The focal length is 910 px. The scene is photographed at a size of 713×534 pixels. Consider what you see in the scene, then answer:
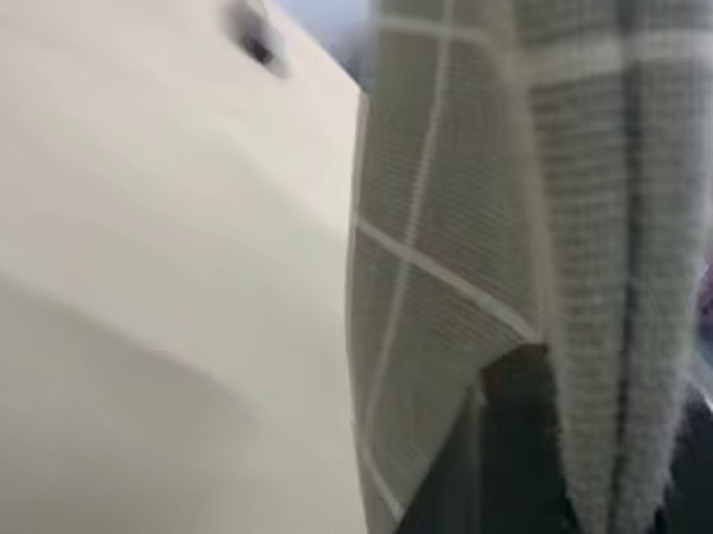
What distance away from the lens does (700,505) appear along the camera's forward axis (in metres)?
0.06

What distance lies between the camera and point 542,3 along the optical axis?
0.06 m

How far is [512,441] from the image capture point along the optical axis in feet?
0.22

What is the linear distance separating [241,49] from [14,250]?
359 mm

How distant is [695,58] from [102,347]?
0.22 metres

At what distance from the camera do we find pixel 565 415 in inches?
2.45

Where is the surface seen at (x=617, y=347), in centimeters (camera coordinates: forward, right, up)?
(6.1, 1.8, -0.6)

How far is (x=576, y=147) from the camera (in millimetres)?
62

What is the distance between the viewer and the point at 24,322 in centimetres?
24.6

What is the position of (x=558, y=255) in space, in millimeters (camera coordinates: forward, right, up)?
(63, 14, 1)

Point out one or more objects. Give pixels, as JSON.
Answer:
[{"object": "pouch", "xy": [615, 179]}]

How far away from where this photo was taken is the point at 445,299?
0.12m

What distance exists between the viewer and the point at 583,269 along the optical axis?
0.06m
